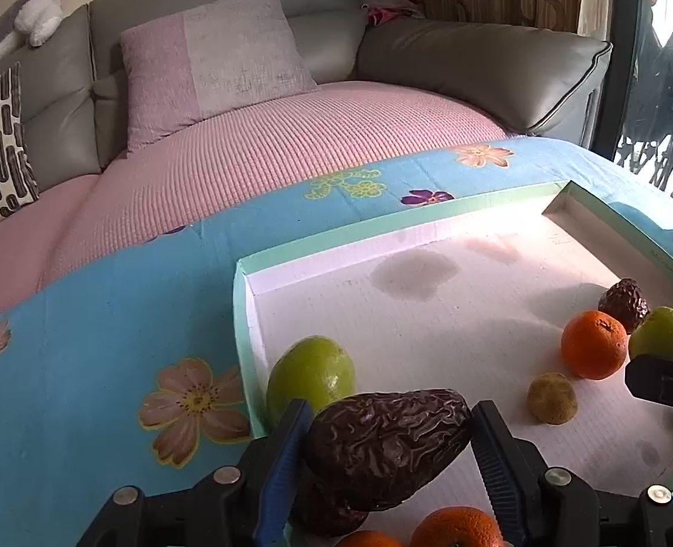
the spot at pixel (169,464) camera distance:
0.160 meters
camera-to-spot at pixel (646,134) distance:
0.870 meters
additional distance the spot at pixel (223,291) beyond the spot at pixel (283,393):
0.109 meters
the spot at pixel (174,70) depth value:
0.601 meters
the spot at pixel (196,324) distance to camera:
0.238 meters
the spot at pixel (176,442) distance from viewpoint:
0.171 meters
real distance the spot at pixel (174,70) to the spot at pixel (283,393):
0.725 meters
